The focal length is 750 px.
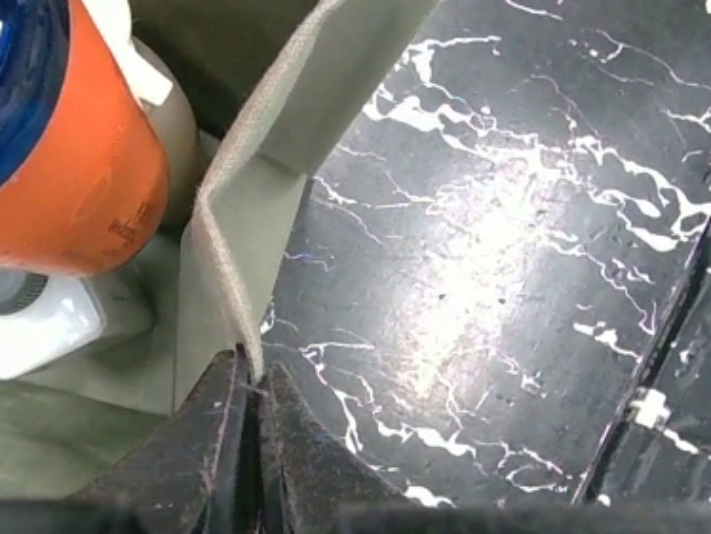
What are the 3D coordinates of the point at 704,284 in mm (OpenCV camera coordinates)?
(201, 10, 460)

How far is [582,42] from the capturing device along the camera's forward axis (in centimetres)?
45.8

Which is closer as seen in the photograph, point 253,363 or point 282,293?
point 253,363

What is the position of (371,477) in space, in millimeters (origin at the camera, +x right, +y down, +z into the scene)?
(2, 25, 88)

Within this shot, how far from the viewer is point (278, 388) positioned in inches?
4.88

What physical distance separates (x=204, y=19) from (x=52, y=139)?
206 millimetres

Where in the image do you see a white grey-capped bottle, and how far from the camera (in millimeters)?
(38,327), 247 millimeters

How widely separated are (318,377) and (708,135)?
269 mm

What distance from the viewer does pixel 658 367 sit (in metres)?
0.453

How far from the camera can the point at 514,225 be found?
445 mm

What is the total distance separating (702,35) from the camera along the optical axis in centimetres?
46.9

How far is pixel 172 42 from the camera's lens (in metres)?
0.316

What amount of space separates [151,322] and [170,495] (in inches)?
13.02

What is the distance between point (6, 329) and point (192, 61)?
15.2 centimetres

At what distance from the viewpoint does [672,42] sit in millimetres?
466

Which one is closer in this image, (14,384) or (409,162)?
(14,384)

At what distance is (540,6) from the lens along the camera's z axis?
1.495 ft

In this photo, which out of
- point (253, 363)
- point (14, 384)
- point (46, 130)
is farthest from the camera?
point (14, 384)
